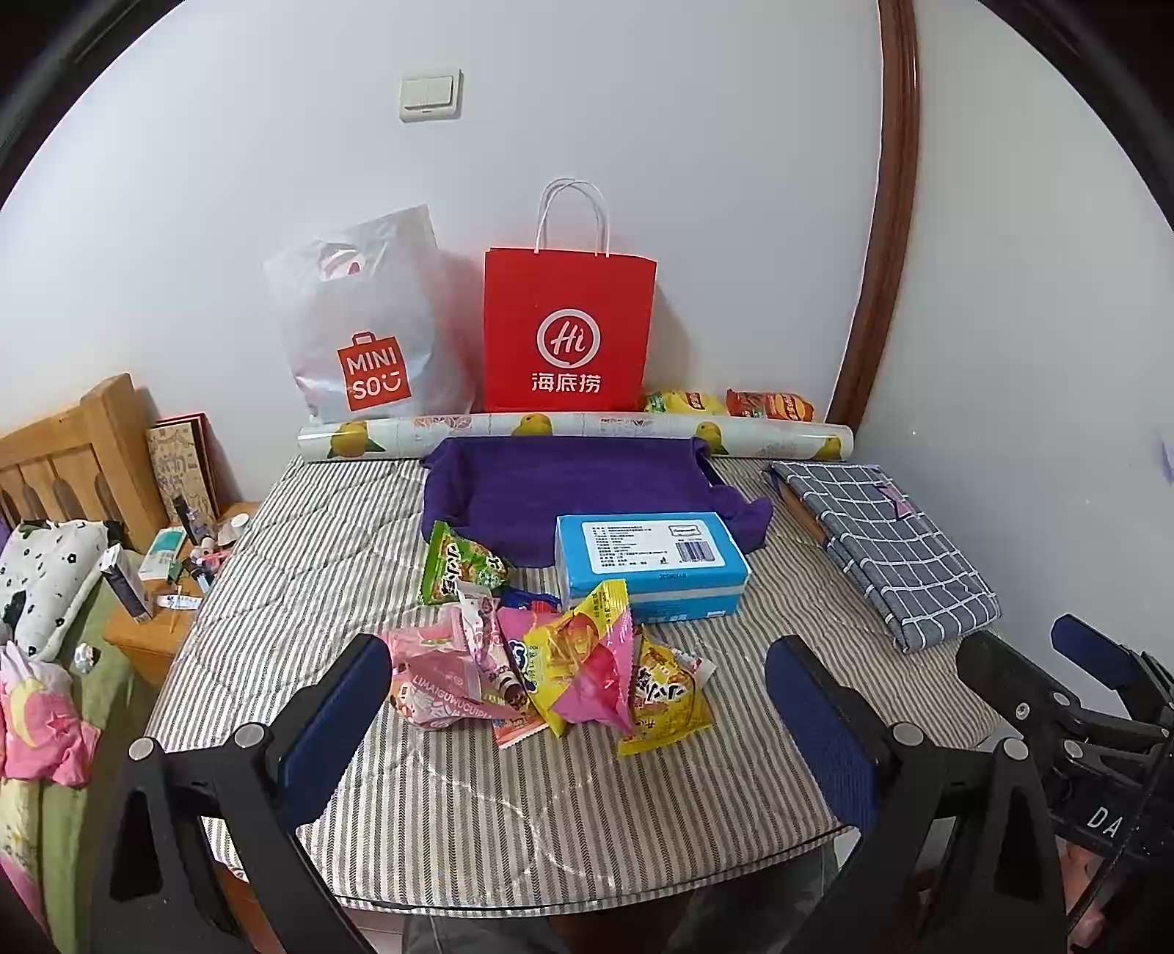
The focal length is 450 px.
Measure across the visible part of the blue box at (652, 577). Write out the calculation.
True span ≈ 9.7 cm
Edge pixels: (651, 514), (653, 622)
Span in pixels = sqrt((653 - 651)^2 + (622 - 514)^2) = 108 px
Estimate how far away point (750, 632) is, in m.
0.374
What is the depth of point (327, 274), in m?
0.433
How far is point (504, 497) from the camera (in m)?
0.519
